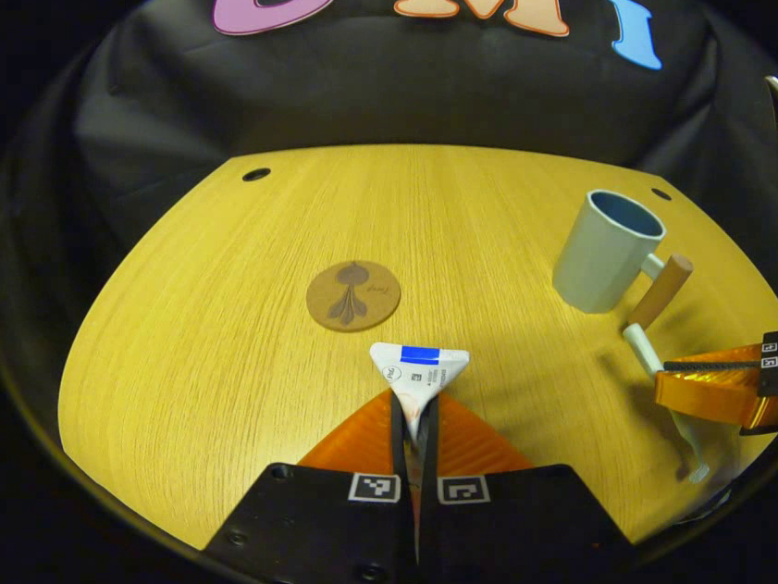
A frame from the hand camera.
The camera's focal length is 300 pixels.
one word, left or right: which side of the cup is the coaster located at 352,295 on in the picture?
left

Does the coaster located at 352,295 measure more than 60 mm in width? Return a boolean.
True

